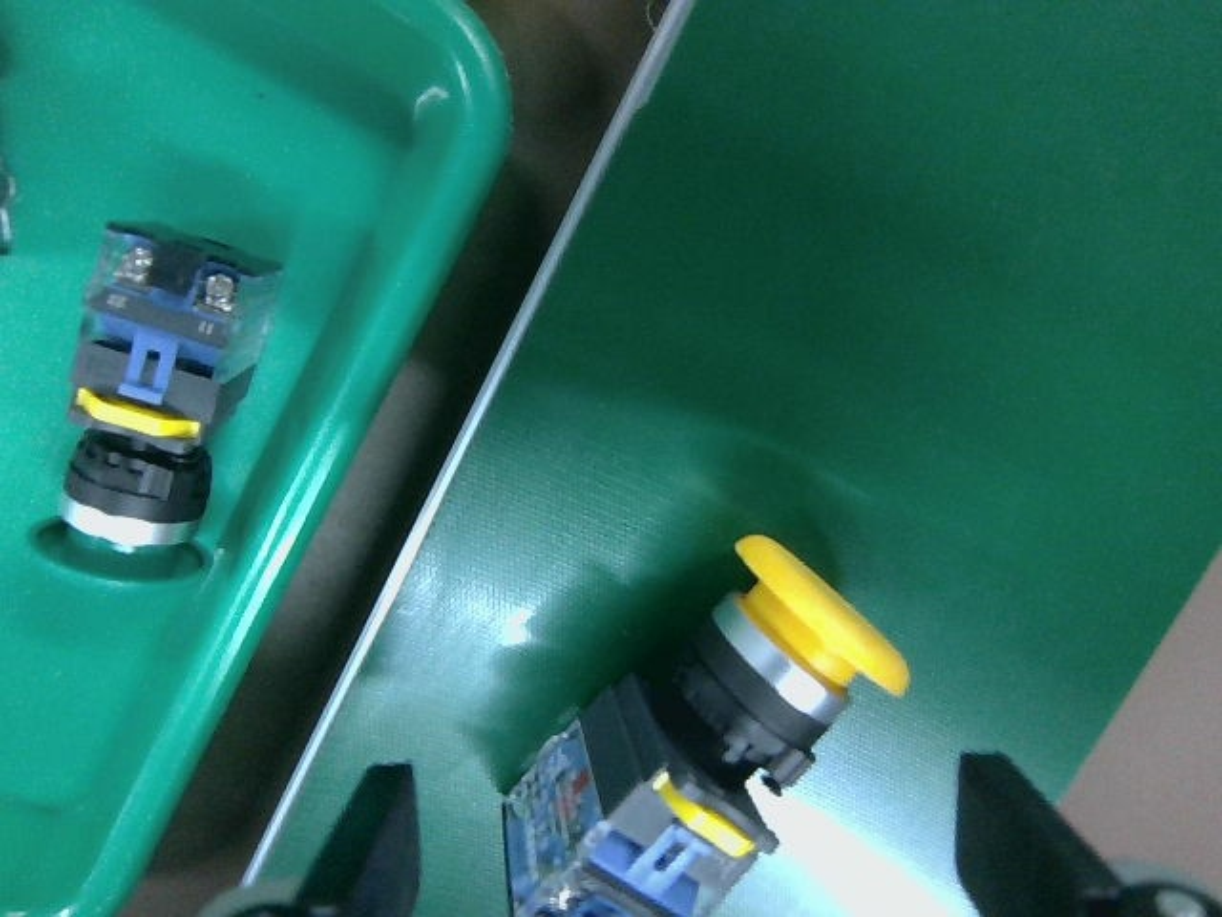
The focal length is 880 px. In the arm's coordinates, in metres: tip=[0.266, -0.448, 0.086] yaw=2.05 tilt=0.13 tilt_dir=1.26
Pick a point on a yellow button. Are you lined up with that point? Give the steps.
Yellow button: at (772, 736)
Going straight down, the gripper lands at: (681, 784)
Gap right in the image ≈ 0.016 m
Gap up in the image ≈ 0.010 m
Image right, in the arm's axes = (cos(yaw), sin(yaw)) = (cos(2.05), sin(2.05)) = (-0.461, 0.887)
Image up, in the arm's axes = (-sin(yaw), cos(yaw)) = (-0.887, -0.461)
Move = gap right × image right + gap up × image up = 0.016 × (-0.461, 0.887) + 0.010 × (-0.887, -0.461) = (-0.016, 0.010) m
Goal = tip + move = (0.266, -0.448) + (-0.016, 0.010) = (0.250, -0.438) m
Length of the move = √((-0.016)² + 0.010²) = 0.019 m
Lined up (within 0.02 m)? 0.019 < 0.02, so yes
